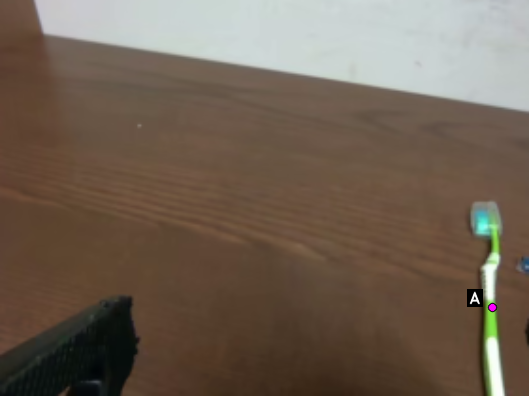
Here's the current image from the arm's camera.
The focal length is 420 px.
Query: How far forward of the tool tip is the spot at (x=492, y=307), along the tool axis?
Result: ~0.144 m
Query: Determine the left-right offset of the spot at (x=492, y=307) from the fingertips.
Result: 0.117 m right
